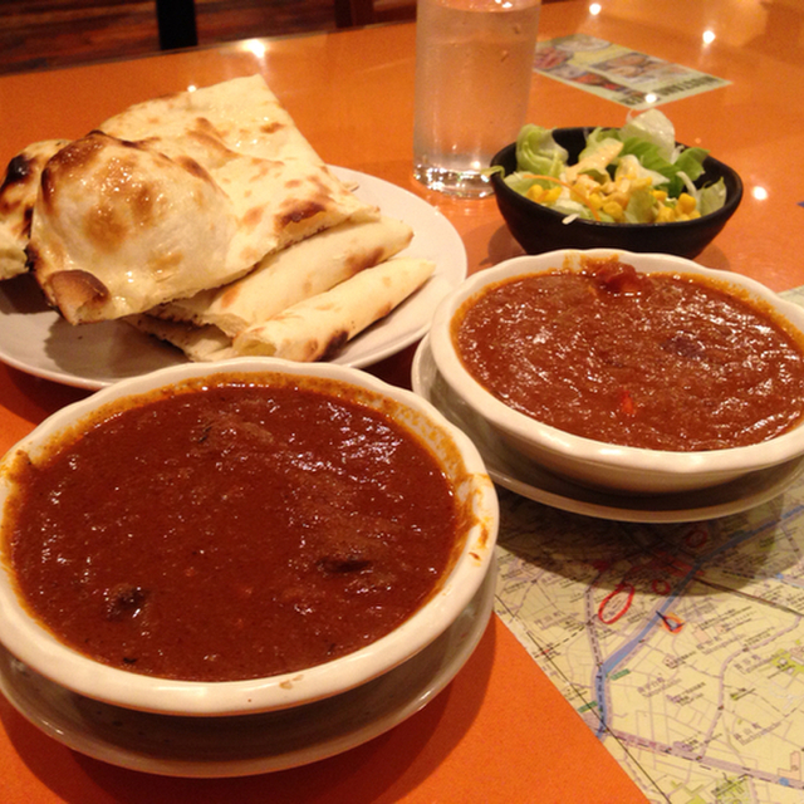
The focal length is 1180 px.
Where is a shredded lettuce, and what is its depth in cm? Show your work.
Location: (618, 163)
Edge pixels: (518, 161), (724, 184)
Size in pixels = sqrt((724 - 518)**2 + (184 - 161)**2) = 207 px
Physical size ~ 11.6 cm
Depth = focal length * physical size / size in pixels = 1180 * 11.6 / 207 = 66.1 cm
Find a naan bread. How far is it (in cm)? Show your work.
Location: (177, 201)
Edge pixels: (29, 254), (313, 151)
Size in pixels = sqrt((313 - 29)**2 + (254 - 151)**2) = 302 px
Physical size ~ 14.2 cm
Depth = focal length * physical size / size in pixels = 1180 * 14.2 / 302 = 55.5 cm
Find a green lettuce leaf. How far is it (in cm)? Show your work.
Location: (539, 152)
Edge pixels: (519, 132), (560, 172)
Size in pixels = sqrt((560 - 519)**2 + (172 - 132)**2) = 57 px
Physical size ~ 3.2 cm
Depth = focal length * physical size / size in pixels = 1180 * 3.2 / 57 = 66.2 cm
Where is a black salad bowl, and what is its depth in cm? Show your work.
Location: (597, 233)
Edge pixels: (499, 205), (727, 220)
Size in pixels = sqrt((727 - 499)**2 + (220 - 205)**2) = 228 px
Physical size ~ 11.6 cm
Depth = focal length * physical size / size in pixels = 1180 * 11.6 / 228 = 60.0 cm
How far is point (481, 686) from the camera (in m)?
0.450
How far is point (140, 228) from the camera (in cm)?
53.9
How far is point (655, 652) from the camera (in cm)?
45.8
